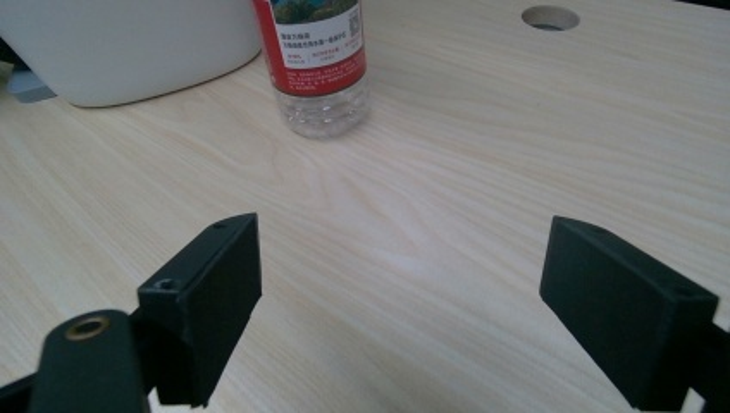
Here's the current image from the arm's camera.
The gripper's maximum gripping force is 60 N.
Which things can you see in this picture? a bottle, a white container, a tabletop with a round hole, gripper jaws
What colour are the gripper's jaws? black
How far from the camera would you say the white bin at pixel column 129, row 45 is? Roughly 26.2 cm
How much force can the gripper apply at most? The gripper can apply at most 60 N.
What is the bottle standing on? a light wooden tabletop
